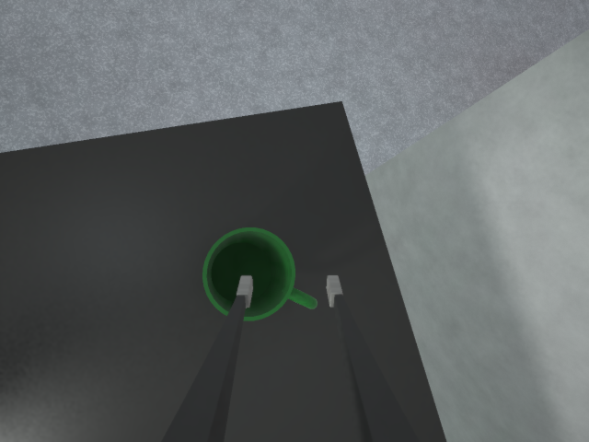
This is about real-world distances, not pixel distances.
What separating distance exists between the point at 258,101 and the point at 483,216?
101.9 centimetres

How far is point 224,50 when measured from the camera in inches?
52.20

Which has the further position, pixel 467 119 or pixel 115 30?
pixel 115 30

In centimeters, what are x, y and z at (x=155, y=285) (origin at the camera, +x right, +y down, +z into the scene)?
(-14.2, 6.6, 31.0)

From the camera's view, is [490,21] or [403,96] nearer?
[403,96]

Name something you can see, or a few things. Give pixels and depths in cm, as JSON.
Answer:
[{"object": "mug", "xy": [255, 266], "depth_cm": 33.2}]

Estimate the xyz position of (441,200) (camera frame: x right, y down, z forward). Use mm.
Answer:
(359, -51, 744)

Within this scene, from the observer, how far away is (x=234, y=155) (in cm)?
35.0

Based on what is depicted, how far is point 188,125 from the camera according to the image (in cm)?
34.3

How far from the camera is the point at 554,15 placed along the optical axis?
73.60 inches

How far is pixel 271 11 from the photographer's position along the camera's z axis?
4.630 feet

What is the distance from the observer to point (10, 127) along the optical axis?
1089mm

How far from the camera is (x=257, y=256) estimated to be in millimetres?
334

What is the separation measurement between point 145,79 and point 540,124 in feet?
4.284

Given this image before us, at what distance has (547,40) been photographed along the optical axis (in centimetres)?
181.8

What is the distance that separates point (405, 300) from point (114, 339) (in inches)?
35.58

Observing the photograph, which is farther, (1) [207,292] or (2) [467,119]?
(2) [467,119]

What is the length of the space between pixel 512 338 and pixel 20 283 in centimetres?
82.8
